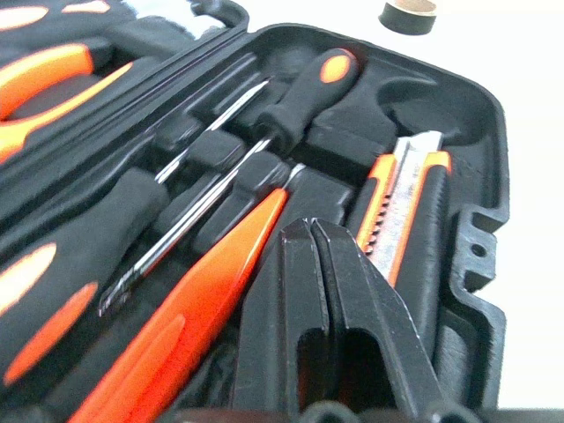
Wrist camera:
The actual distance between the spot at (447, 239) and the spot at (265, 49) is close to 5 inches.
For the spot at (38, 345) versus the spot at (265, 49), the deeper object is the spot at (265, 49).
The distance from the camera to the spot at (433, 283) is 4 inches.
From the spot at (433, 283) to the spot at (76, 408) it is 4 inches.
The image puts the spot at (76, 408) at a depth of 3 inches.
